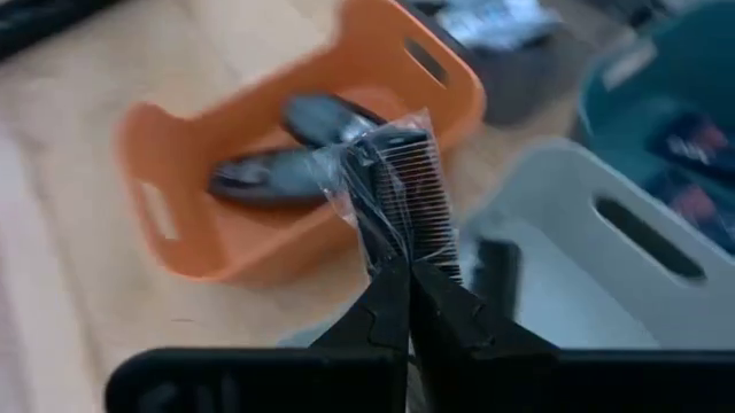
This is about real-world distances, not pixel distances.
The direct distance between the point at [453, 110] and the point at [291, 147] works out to 6 inches.
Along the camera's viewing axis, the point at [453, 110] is 11 inches out.
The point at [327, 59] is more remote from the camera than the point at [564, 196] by 4 inches.
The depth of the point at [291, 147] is 13 inches.
